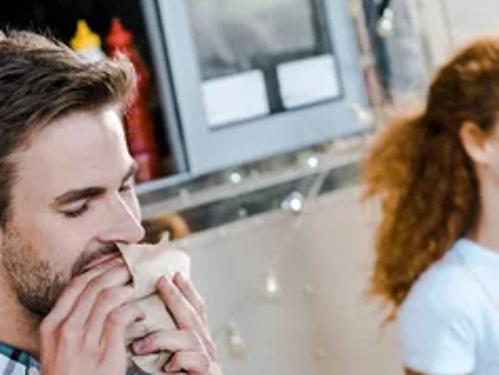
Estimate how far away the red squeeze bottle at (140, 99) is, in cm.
332.2
